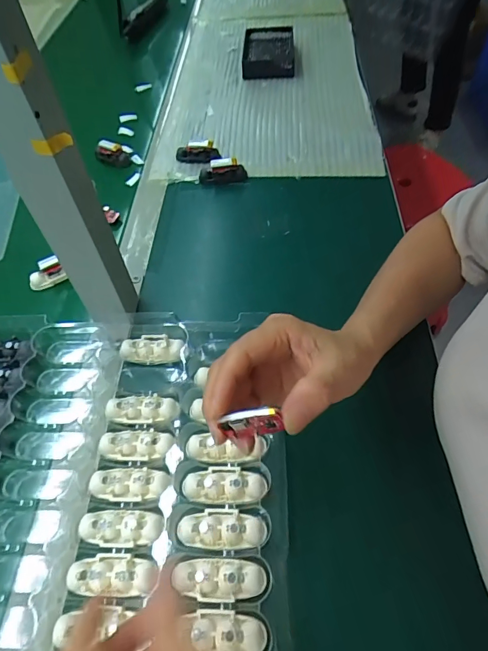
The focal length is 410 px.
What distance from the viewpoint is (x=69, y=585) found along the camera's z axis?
286 millimetres

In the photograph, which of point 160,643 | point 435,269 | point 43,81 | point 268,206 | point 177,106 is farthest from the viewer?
point 177,106

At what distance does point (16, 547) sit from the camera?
12.20 inches

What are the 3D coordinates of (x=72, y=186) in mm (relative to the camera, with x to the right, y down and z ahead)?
(-127, -103, 305)

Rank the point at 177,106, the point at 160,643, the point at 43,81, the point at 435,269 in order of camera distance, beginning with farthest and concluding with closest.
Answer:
1. the point at 177,106
2. the point at 435,269
3. the point at 43,81
4. the point at 160,643

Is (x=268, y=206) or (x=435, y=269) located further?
(x=268, y=206)

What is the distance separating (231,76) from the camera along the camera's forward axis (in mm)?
753

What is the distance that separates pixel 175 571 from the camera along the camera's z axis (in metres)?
0.292

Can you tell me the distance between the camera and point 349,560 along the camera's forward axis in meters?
0.284

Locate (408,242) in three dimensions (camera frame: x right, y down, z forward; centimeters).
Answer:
(15.5, -7.8, 38.8)

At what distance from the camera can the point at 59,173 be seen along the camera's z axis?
0.941 ft

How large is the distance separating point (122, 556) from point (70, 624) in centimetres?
4.8

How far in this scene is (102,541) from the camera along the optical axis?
0.303 metres

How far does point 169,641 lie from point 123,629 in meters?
0.026

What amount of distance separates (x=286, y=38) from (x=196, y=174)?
424 millimetres

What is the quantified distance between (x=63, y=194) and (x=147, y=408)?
0.604 ft

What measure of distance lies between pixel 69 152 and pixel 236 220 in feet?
0.881

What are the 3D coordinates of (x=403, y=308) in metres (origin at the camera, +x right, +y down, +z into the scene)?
(0.133, -0.014, 0.344)

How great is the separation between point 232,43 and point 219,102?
0.242m

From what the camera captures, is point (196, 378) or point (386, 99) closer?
point (196, 378)

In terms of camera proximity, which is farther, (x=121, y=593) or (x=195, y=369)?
(x=195, y=369)

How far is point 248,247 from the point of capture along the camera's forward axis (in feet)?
1.663

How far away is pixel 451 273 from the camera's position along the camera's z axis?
14.88 inches
